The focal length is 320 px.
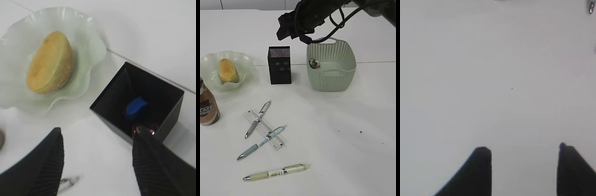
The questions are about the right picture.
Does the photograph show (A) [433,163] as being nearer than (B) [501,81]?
Yes

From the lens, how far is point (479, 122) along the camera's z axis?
0.383m

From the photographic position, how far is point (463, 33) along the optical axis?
1.401 ft

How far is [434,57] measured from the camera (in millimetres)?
415

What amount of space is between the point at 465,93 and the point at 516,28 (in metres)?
0.115

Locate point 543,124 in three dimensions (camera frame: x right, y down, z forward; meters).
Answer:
(0.055, 0.031, 0.381)

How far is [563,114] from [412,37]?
22.1 cm

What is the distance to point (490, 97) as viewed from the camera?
1.294 ft

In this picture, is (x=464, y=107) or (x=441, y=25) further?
(x=441, y=25)

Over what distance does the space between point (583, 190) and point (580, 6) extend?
1.307 ft

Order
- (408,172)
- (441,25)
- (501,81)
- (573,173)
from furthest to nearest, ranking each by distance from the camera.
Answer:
1. (441,25)
2. (501,81)
3. (408,172)
4. (573,173)

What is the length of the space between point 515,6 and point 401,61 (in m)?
0.171

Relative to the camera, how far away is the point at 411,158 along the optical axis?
37.0 centimetres

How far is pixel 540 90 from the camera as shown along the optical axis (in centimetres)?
39.6

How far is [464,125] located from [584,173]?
29.5 centimetres

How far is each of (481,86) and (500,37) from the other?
76 mm

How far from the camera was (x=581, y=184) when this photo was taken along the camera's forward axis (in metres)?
0.089

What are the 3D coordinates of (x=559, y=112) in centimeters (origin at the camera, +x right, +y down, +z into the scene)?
(7.5, 1.7, 38.6)

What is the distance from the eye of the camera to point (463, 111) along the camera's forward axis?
388 millimetres

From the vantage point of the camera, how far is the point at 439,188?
358 mm

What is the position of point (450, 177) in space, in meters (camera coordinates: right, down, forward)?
(-0.053, 0.087, 0.362)

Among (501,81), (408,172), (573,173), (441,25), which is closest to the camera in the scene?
(573,173)

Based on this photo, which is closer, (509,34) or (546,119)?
(546,119)
